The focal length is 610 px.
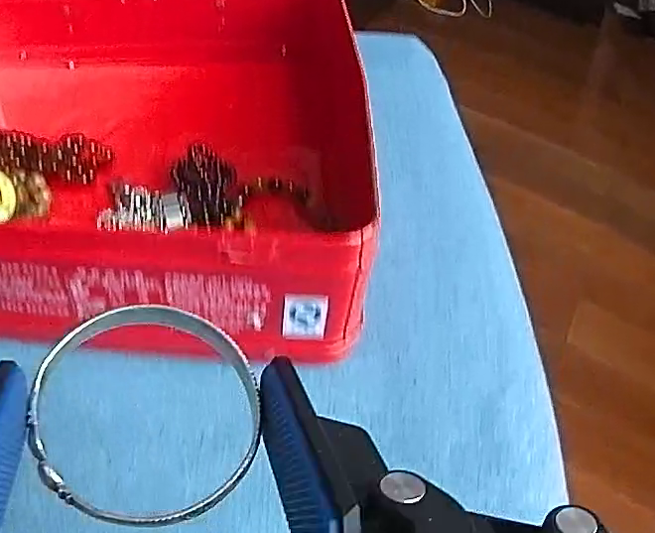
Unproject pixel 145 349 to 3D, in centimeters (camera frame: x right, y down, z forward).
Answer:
(-6.7, 3.2, 22.1)

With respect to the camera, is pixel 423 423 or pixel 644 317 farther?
pixel 644 317

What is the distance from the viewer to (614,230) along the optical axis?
1.075 meters

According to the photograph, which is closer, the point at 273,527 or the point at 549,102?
the point at 273,527

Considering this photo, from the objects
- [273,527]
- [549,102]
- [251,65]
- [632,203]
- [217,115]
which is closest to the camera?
[273,527]

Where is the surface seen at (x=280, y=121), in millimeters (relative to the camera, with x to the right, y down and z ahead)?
(-25, -80, 334)

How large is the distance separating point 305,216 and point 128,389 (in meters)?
0.115

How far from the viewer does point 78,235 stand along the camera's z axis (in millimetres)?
176

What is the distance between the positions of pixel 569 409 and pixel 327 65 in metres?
0.675

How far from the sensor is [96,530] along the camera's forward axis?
0.176 m

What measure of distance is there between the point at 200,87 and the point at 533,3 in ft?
5.682

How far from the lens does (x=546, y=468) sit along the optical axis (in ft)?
0.682

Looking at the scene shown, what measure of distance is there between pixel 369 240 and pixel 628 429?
2.586 ft

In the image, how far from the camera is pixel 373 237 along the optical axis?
0.625ft

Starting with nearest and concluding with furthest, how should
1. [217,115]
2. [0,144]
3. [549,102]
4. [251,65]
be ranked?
[0,144], [217,115], [251,65], [549,102]

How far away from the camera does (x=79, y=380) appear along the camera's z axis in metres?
0.212

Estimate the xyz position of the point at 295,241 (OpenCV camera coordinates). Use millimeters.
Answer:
(-10, -7, 181)

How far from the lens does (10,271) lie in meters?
0.188

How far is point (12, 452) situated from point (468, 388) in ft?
0.575

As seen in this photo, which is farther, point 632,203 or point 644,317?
point 632,203

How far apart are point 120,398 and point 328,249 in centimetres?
9.6

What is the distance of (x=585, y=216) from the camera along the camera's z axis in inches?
43.06

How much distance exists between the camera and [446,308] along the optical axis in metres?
0.255
